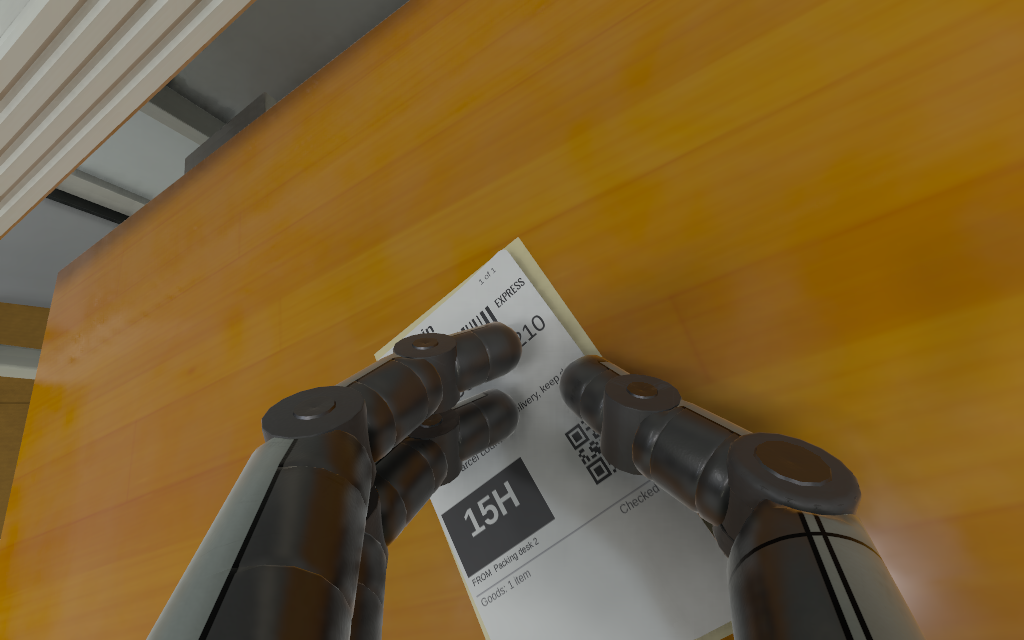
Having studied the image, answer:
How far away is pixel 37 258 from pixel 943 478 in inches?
49.01

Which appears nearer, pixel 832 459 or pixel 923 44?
pixel 832 459

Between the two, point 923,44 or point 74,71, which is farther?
point 74,71

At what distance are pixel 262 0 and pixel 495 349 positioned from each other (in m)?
0.878

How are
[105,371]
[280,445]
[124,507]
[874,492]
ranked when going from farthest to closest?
[105,371] → [124,507] → [874,492] → [280,445]

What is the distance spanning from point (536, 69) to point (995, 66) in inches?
5.68

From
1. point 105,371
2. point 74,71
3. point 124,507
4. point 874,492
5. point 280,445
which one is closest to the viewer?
point 280,445

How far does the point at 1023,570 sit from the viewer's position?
0.281ft

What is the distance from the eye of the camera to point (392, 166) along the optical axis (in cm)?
20.5

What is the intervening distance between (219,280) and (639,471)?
0.262 metres

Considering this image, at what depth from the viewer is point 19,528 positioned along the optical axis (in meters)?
0.276

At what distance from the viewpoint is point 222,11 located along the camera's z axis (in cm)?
19.5

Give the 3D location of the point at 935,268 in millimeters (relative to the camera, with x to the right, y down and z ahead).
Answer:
(108, -13, 104)

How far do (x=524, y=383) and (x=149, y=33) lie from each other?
0.797 ft

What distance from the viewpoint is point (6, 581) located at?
26.6 cm

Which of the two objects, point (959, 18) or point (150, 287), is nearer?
point (959, 18)

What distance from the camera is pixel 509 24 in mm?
195

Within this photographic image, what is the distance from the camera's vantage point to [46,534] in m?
0.259

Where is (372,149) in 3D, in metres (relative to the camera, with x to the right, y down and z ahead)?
(-0.073, -0.090, 0.216)

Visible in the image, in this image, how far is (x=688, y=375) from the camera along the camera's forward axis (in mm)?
123

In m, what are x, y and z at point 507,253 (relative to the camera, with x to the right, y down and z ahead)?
(-0.002, -0.026, 0.159)

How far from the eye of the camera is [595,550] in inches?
4.74

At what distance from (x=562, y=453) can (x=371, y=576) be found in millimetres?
72
